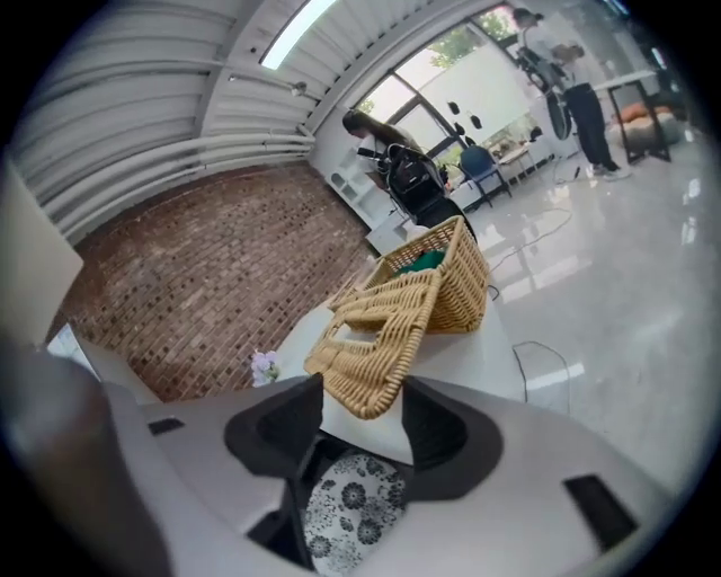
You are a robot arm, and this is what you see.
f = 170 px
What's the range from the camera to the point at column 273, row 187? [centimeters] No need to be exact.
184
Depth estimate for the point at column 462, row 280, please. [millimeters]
160
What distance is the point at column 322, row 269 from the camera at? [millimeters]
1901
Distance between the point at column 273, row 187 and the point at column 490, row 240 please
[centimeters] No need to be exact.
259
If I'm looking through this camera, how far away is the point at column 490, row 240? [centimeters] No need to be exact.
145
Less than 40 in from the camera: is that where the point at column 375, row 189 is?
no
